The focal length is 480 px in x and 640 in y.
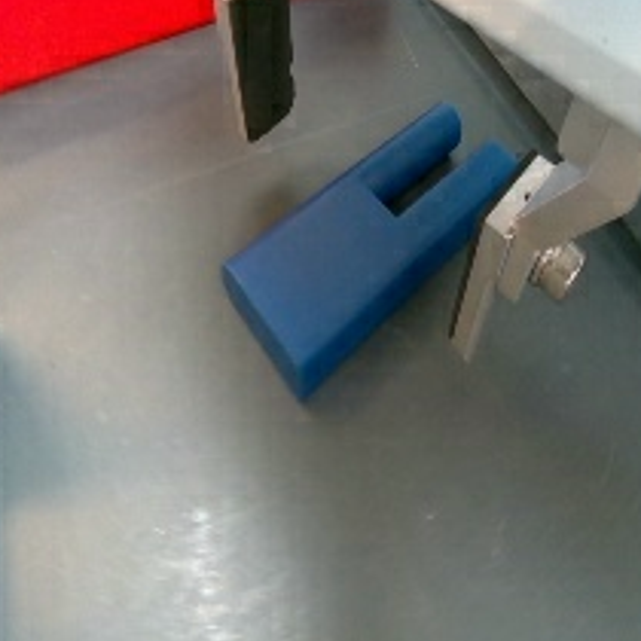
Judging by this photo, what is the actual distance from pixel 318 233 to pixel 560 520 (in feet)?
0.297

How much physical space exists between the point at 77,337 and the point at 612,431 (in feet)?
0.526

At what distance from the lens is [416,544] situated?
12.2cm

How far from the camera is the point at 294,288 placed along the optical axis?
0.137 m

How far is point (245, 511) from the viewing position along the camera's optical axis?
12.5 centimetres

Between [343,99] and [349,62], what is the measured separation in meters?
0.021

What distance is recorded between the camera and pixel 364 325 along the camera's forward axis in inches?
5.44

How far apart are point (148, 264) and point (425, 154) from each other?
10.1 centimetres

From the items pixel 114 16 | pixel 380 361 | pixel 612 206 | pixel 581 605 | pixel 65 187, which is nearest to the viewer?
pixel 612 206

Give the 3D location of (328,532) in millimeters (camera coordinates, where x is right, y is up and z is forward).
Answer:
(2, -41, 123)

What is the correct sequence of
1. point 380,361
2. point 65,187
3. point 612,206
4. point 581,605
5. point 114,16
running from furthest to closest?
point 114,16, point 65,187, point 380,361, point 581,605, point 612,206

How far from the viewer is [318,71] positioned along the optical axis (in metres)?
0.209

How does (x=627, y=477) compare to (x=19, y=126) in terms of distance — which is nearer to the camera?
(x=627, y=477)

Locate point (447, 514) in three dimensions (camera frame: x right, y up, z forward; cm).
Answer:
(3.3, -3.8, 12.6)

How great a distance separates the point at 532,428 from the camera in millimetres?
136

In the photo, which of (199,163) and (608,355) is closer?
(608,355)

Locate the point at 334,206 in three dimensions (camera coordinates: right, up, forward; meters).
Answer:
(0.005, 0.028, 0.152)

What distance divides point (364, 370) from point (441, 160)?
0.075 meters

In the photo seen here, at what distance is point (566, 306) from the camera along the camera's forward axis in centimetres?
15.6

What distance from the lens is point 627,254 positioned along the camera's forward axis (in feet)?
0.548

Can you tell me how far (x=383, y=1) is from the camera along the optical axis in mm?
237

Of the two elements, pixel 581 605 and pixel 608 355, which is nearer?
pixel 581 605
